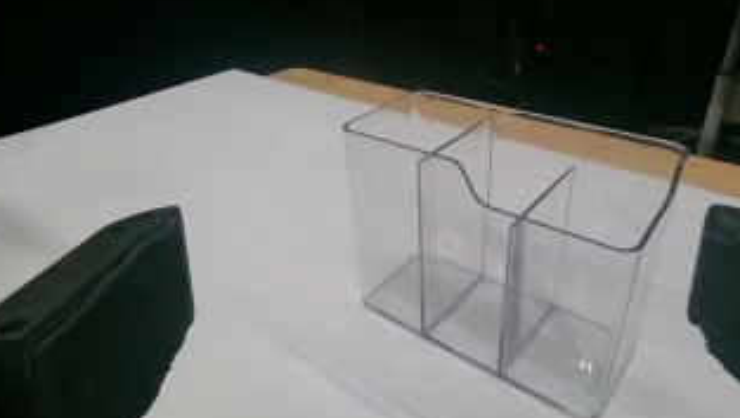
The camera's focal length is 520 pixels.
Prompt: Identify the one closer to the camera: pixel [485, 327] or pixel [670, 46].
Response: pixel [485, 327]

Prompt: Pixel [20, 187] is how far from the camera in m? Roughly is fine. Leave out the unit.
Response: 0.4

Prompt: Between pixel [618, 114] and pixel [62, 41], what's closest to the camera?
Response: pixel [62, 41]

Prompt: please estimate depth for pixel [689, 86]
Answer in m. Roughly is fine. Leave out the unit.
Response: 1.8

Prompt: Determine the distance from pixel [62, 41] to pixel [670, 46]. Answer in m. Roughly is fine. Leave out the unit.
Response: 1.8

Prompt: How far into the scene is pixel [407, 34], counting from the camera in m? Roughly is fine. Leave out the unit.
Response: 1.6

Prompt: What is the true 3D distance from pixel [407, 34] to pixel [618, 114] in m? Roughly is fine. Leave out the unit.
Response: 0.8

